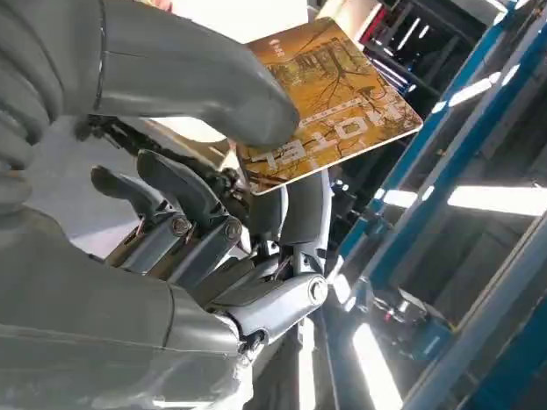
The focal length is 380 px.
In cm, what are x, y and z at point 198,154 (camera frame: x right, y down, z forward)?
(-44.9, -30.4, 233.6)

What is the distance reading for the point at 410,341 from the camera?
216.9 centimetres

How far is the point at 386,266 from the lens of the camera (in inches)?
169.51

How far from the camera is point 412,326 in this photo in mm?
2158

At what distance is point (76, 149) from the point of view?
7.587 ft

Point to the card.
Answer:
(333, 104)

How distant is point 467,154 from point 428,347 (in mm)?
2660

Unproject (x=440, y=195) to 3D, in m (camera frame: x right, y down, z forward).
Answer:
(1.865, -0.109, 4.142)

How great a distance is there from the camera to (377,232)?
450.0 centimetres

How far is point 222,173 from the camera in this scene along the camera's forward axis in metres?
2.232

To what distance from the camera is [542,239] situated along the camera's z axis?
2.076 meters

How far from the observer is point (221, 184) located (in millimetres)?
2147
